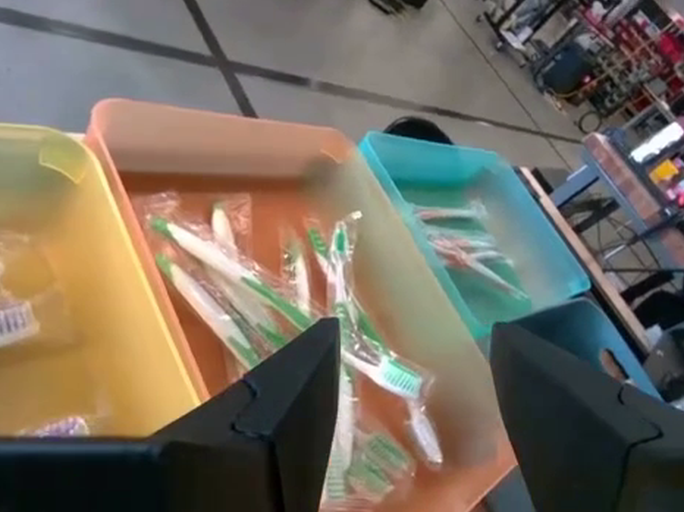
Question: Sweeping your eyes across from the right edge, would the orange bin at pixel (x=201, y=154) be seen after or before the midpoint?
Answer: after

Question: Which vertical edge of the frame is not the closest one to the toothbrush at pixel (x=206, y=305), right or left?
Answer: right

